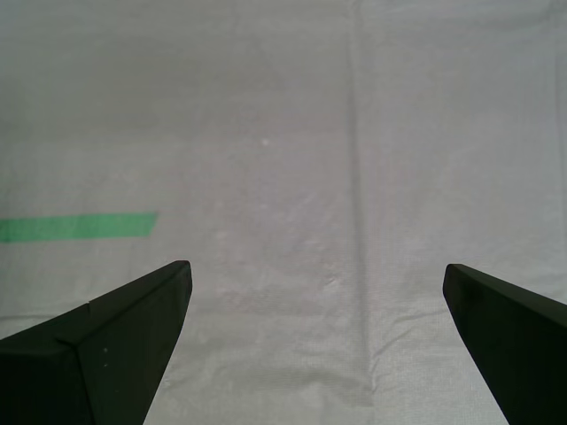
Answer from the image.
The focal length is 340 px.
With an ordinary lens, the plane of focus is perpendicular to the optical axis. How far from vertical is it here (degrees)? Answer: 88 deg
